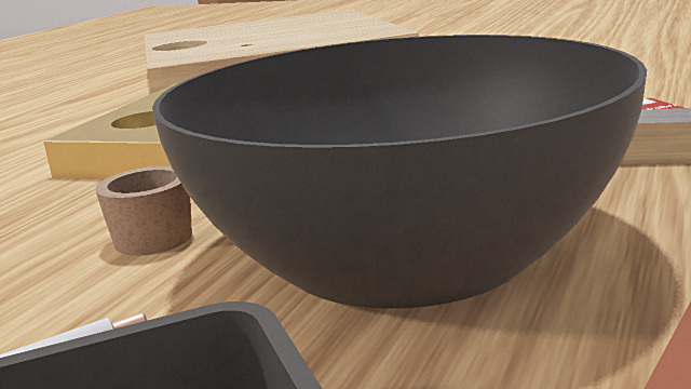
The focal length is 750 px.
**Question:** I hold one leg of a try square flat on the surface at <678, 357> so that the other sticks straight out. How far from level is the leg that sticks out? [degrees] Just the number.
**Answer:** 90

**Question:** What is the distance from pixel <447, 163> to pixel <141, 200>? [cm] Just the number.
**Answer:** 14.3

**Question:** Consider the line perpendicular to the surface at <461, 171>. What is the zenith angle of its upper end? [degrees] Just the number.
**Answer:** 83

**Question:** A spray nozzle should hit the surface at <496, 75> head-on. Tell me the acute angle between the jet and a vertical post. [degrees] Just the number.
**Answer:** 75

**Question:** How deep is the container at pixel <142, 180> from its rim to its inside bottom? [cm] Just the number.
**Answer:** 2.2

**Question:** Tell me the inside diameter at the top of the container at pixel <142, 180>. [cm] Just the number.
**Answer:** 2.8

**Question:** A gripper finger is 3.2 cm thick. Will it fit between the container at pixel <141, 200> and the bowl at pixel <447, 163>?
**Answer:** no

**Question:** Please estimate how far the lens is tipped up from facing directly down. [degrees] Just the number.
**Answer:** 70

